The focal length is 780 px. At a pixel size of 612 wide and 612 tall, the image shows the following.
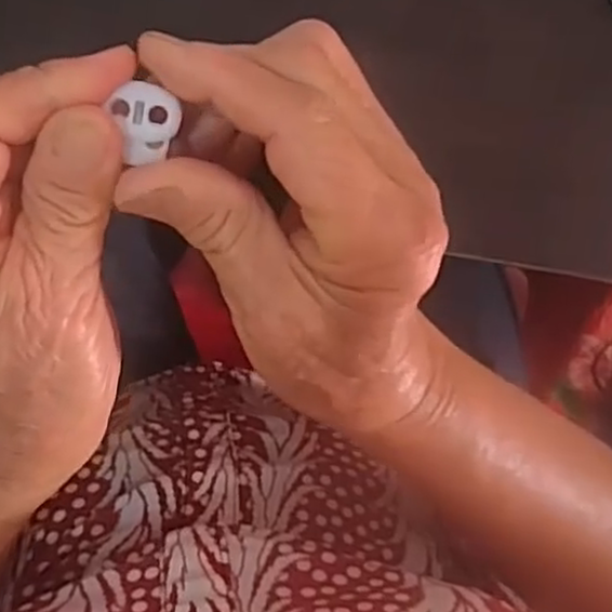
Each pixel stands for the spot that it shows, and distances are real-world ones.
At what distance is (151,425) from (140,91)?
7.92 inches

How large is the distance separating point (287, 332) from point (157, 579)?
117 millimetres

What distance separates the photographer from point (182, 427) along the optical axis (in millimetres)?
359

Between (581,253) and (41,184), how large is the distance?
22.3 cm

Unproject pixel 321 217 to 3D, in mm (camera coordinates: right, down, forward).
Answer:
(3, -22, 194)

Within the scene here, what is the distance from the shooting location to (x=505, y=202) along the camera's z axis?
318 millimetres

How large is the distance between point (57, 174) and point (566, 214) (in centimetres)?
21.2

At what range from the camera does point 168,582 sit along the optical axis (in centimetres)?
27.0

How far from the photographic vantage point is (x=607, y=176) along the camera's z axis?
1.066ft

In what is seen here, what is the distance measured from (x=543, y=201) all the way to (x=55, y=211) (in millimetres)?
204

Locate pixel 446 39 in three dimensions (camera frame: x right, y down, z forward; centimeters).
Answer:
(5.2, -10.4, 30.5)

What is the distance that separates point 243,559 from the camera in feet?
0.920

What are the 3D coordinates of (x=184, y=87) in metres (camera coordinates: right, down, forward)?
(-0.031, -0.055, 0.190)

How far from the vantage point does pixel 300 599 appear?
0.878ft

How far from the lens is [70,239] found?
19.4 centimetres

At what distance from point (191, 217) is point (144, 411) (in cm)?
20.8

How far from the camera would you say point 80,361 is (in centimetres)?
20.2

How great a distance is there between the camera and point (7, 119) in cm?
17.9
